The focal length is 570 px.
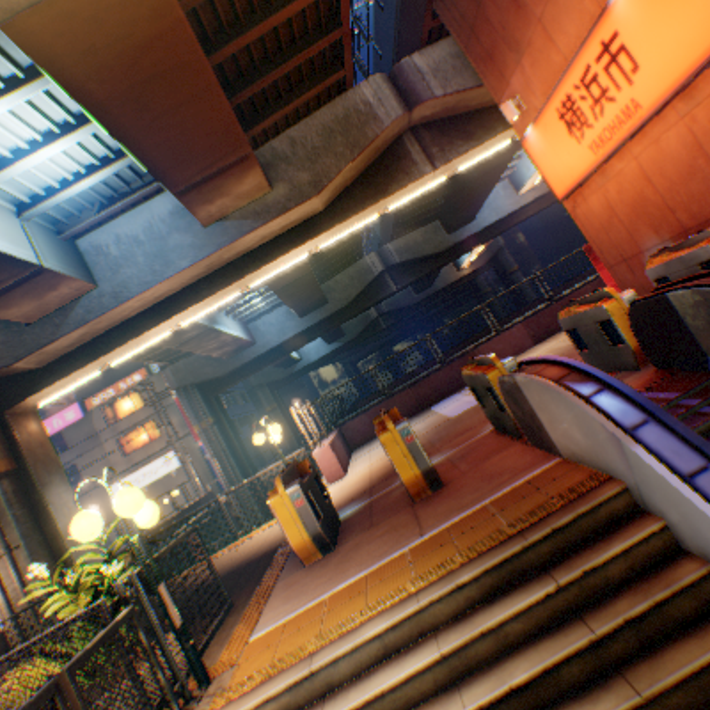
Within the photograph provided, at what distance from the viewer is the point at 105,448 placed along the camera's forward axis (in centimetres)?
4921

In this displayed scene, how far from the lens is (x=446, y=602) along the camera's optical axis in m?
4.89

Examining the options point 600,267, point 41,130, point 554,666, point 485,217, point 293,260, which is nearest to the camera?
point 554,666

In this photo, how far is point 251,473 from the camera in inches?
1503

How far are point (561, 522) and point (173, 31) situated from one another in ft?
26.8

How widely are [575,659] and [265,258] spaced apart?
14.0 metres

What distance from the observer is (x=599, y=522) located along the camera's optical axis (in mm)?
4887

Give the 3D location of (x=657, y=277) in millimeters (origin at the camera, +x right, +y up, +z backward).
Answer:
(5155, 1363, -9716)

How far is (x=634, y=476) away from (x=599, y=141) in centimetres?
736

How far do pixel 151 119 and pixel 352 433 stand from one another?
13063 millimetres

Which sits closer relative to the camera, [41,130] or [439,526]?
[439,526]

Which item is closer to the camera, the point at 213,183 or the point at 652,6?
the point at 652,6

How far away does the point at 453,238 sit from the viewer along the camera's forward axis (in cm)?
3712

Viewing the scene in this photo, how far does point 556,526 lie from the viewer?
4.86 meters

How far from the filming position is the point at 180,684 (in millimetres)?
5487

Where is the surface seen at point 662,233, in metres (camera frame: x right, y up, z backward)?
(5.45, 2.20, -10.02)

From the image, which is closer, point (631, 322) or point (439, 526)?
point (439, 526)

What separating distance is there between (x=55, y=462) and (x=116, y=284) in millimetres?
6304

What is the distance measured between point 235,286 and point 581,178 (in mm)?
10076

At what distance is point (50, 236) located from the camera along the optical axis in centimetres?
1379

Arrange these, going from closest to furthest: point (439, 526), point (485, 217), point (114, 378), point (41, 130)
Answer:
1. point (439, 526)
2. point (41, 130)
3. point (485, 217)
4. point (114, 378)

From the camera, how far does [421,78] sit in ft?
49.9

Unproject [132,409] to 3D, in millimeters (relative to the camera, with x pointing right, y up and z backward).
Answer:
(-19463, -4473, -49875)
